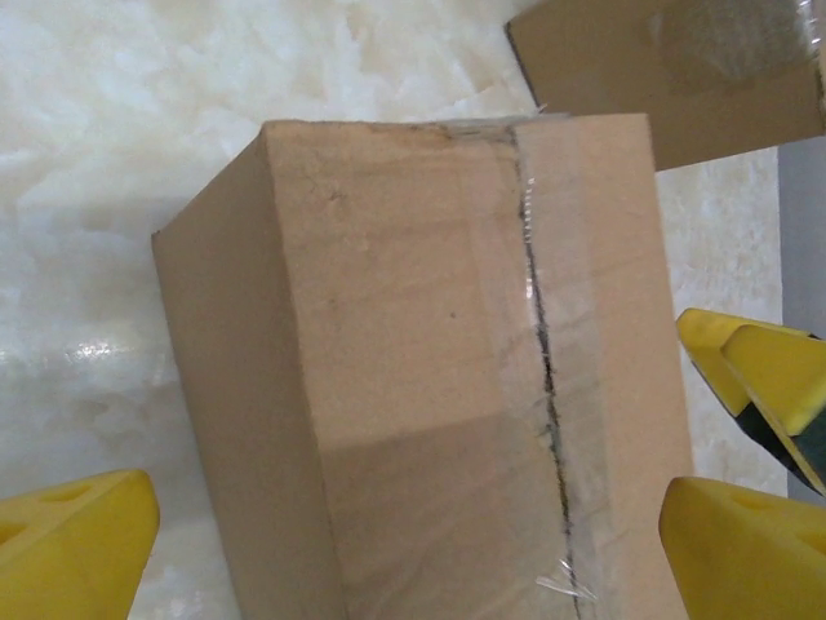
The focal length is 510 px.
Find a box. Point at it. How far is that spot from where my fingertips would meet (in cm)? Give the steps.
Where the fingertips would meet: at (408, 499), depth ≈ 9.4 cm
Box: at (426, 388), depth ≈ 11.9 cm
Ahead = object depth - fingertip depth = 11.9 - 9.4 = 2.5 cm
Right of the fingertips ≈ 0.4 cm
Down from the fingertips ≈ -1.7 cm
Distance = √(ahead² + right² + down²) = √(2.5² + 0.4² + (-1.7)²) = 3.0 cm
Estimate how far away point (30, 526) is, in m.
0.070
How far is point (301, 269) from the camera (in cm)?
10.2
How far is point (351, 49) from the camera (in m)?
0.291
